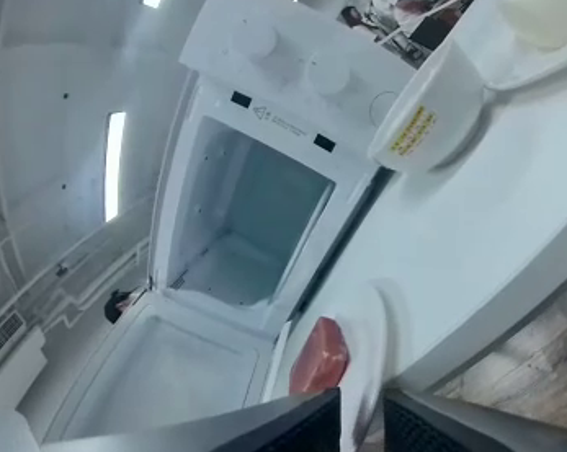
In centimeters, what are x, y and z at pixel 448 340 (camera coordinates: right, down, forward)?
(6.3, 4.4, 7.4)

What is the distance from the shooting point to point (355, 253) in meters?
0.262

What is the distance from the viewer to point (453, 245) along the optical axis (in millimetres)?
98

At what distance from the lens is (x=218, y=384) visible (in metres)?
0.315

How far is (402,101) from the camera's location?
0.185m

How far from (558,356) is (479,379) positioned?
302 mm

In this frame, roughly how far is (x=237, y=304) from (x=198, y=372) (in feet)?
0.473

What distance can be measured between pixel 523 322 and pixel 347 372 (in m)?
0.102

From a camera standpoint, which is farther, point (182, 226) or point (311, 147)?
point (182, 226)

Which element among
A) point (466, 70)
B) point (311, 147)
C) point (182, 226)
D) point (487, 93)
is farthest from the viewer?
point (182, 226)

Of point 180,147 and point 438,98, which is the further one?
point 180,147

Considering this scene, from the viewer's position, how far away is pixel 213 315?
1.310ft

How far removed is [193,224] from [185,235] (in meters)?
0.052

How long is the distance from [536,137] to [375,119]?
0.517ft

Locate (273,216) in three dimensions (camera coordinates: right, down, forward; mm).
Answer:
(-23, -23, 586)

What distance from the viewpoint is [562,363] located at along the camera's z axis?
326 mm

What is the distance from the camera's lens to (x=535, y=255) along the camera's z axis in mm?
51

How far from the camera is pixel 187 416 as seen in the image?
0.868 feet

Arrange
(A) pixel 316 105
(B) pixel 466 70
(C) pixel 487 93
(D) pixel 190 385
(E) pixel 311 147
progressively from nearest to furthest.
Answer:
(B) pixel 466 70 → (C) pixel 487 93 → (A) pixel 316 105 → (E) pixel 311 147 → (D) pixel 190 385

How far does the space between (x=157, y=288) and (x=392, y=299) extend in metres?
0.395

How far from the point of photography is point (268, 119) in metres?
0.270

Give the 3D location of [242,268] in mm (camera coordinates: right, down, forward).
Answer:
(-91, 91, 551)

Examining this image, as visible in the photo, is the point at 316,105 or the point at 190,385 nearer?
the point at 316,105
